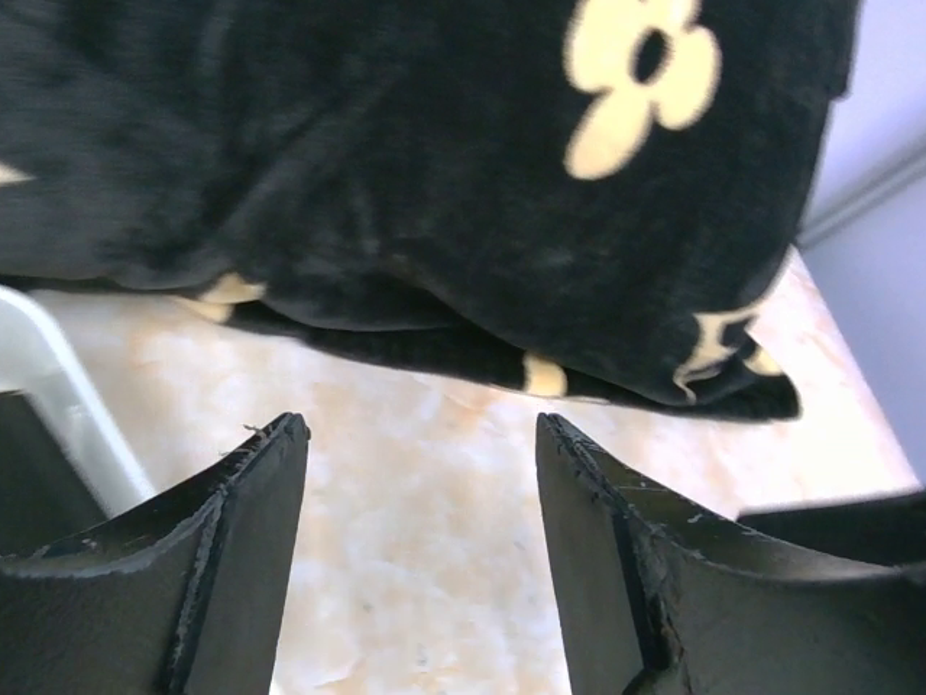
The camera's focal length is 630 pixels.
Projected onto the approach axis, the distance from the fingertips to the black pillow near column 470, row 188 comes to 167 mm.
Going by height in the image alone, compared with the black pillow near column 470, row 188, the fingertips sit lower.
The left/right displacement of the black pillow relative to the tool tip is 24 mm right.
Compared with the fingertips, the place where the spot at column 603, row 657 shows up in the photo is lower.
